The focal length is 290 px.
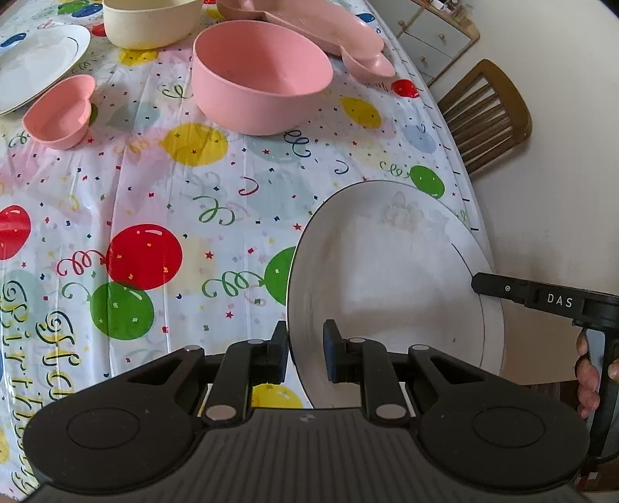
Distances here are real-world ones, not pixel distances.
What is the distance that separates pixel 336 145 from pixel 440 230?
0.394ft

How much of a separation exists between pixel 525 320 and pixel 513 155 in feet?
1.92

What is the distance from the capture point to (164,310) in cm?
15.8

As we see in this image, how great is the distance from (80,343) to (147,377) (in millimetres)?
106

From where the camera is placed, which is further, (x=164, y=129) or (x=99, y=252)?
(x=164, y=129)

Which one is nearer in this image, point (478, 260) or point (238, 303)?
point (238, 303)

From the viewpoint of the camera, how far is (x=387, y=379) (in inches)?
2.91

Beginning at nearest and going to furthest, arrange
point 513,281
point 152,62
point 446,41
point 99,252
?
point 99,252 → point 513,281 → point 152,62 → point 446,41

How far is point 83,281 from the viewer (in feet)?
0.46

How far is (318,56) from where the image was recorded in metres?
0.21

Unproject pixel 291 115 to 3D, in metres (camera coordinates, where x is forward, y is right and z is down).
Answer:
(0.198, -0.011, -0.106)

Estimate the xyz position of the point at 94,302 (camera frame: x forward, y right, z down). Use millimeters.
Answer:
(140, -128, 27)

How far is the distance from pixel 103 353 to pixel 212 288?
8.2 centimetres

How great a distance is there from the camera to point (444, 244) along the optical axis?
0.22 m

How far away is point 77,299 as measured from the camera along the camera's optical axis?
13.6cm

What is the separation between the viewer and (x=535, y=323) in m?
0.75

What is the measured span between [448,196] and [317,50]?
204 mm

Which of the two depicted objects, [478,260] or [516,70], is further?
[516,70]

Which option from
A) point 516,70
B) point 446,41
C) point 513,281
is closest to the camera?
point 513,281

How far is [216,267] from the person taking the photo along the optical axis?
17.9 cm

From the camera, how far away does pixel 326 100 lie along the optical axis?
0.27 m

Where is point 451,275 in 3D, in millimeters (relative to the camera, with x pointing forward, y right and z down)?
(219, 121, 15)

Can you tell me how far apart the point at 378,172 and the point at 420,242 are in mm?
84
